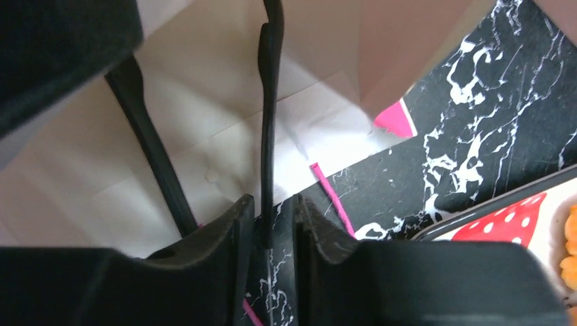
depth from camera for the point at (x=239, y=42) -> 163 mm
depth from camera for the point at (x=320, y=102) -> 173 mm
depth from camera for the point at (x=418, y=134) -> 184 mm
depth from camera for the point at (x=358, y=73) -> 175 mm
depth from camera for the point at (x=554, y=178) -> 183 mm
depth from camera for the point at (x=351, y=49) -> 173 mm
